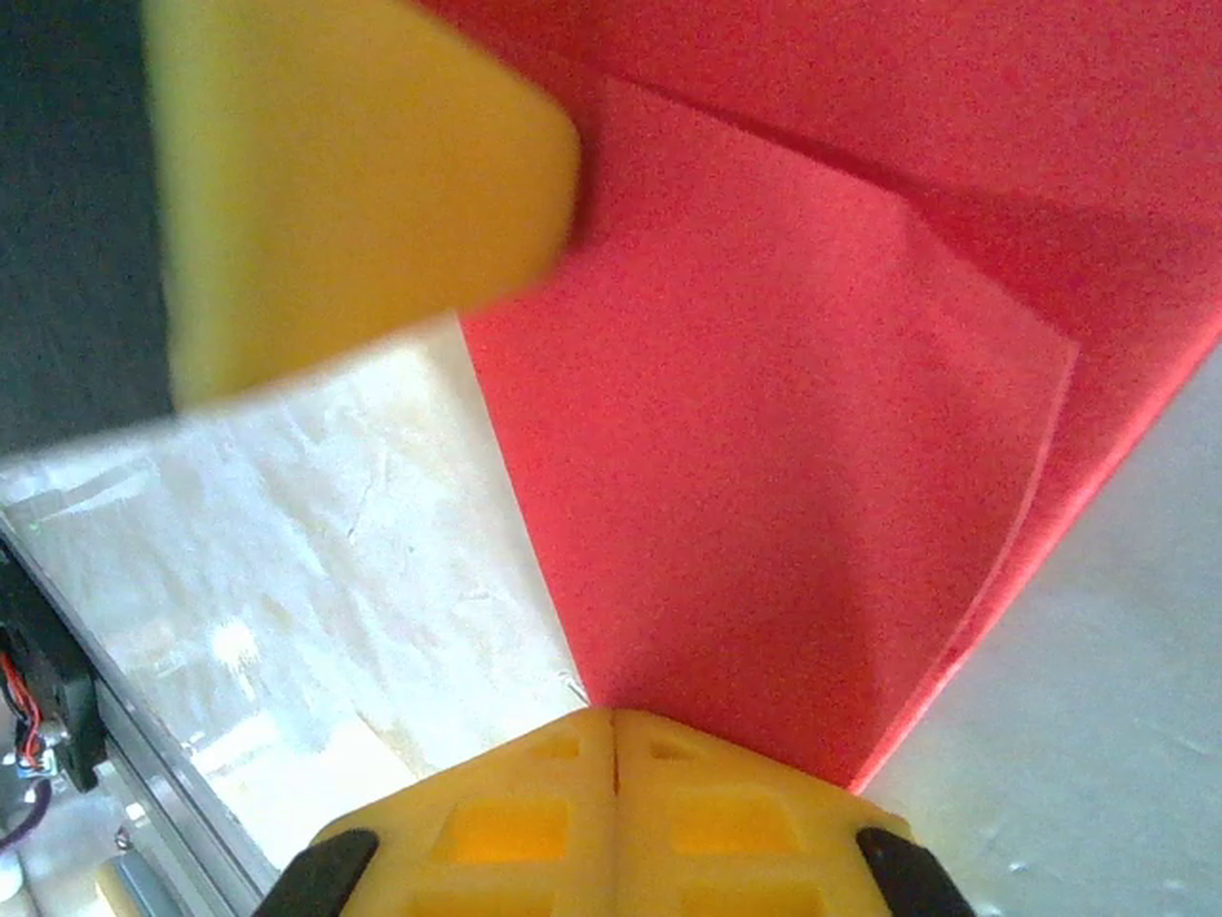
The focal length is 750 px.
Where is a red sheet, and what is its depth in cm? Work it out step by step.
Pixel: (774, 402)
Edge pixels: (485, 391), (1173, 391)
Span in pixels = 1173 − 485 = 688 px
True span ≈ 6.7 cm
Distance = focal length × true span ÷ span in pixels = 750 × 6.7 ÷ 688 = 7.3 cm
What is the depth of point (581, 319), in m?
0.079
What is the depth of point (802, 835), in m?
0.063
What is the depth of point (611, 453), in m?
0.082
